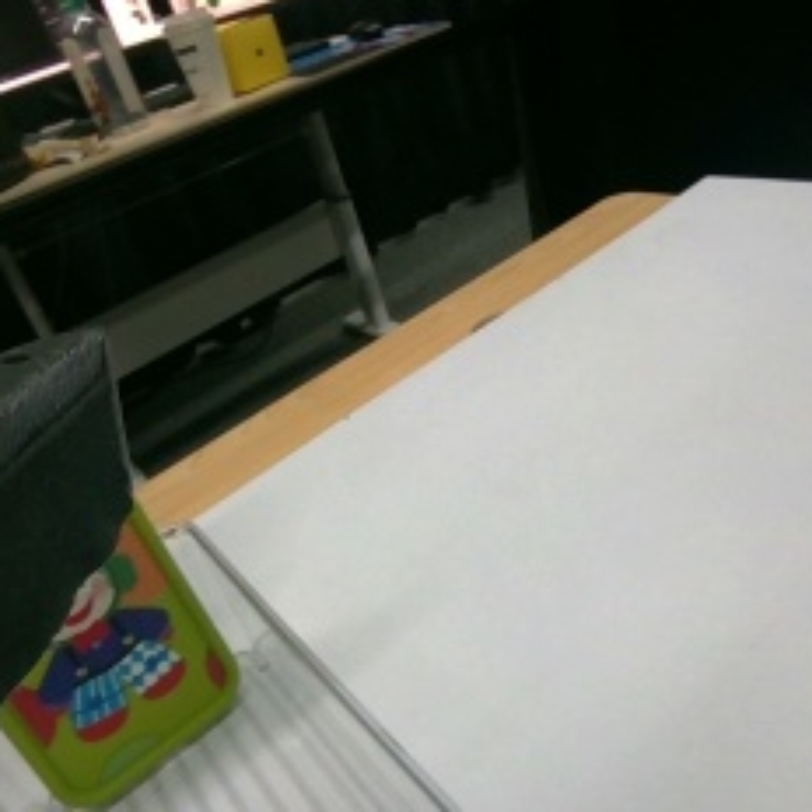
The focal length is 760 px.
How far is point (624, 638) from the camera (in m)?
0.285
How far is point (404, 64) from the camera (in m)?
1.307
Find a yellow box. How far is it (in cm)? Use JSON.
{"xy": [253, 54], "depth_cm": 128.9}
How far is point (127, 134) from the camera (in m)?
1.216
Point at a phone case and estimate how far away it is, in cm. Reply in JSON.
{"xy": [124, 691], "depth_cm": 27.3}
